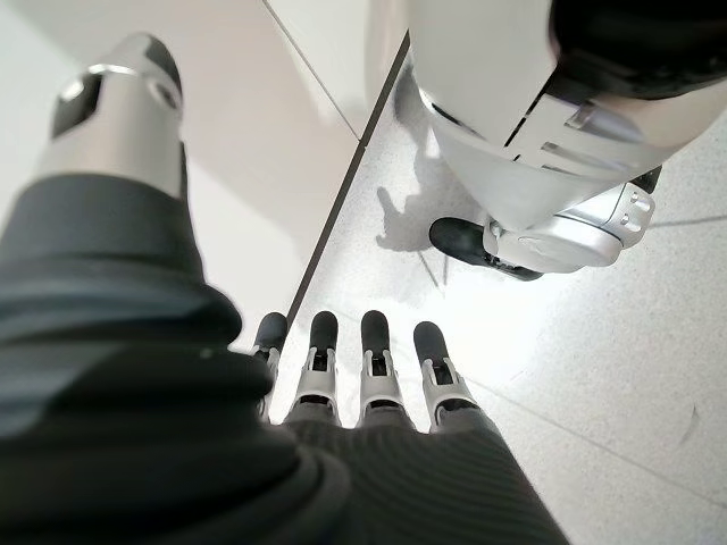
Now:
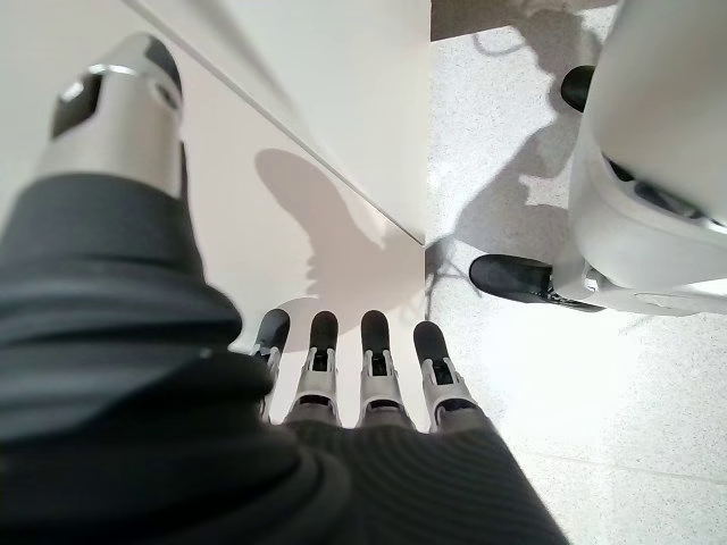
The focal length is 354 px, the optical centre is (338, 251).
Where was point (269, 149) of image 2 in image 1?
out of view
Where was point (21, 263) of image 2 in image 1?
on the gripper
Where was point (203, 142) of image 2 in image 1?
out of view
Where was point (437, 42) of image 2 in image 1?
out of view
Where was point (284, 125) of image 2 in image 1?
out of view
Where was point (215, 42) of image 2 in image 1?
out of view
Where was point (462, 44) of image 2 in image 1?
out of view
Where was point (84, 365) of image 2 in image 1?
on the gripper
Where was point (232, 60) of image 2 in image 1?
out of view
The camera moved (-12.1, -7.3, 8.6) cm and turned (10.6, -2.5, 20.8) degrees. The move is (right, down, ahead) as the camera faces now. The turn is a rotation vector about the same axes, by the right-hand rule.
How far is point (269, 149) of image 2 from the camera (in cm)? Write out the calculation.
In image 1: out of view, so can't triangulate
Depth ≈ 17.8 cm
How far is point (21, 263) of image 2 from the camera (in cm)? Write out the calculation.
In image 1: it moves with the camera, so can't triangulate
Depth ≈ 4.7 cm
